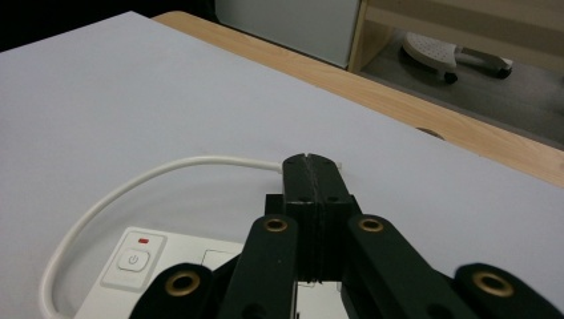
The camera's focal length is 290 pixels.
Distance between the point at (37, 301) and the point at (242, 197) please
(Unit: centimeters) 15 centimeters
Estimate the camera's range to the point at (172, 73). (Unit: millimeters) 390 millimeters
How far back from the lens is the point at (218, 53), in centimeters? 43 centimeters
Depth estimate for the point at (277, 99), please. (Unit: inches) 14 inches
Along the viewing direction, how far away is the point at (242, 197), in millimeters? 254 millimeters
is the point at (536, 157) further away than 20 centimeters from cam yep
